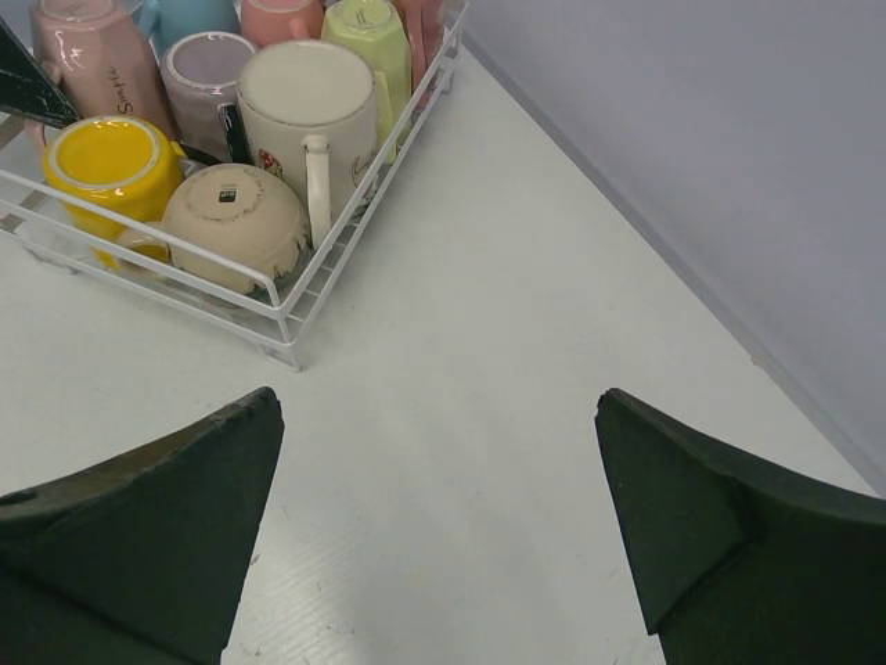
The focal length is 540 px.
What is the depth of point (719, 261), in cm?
53.5
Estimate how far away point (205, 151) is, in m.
0.440
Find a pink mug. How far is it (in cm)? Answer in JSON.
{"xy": [90, 47], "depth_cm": 37.6}
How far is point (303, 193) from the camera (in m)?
0.411
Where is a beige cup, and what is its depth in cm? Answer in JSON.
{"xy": [231, 211], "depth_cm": 35.5}
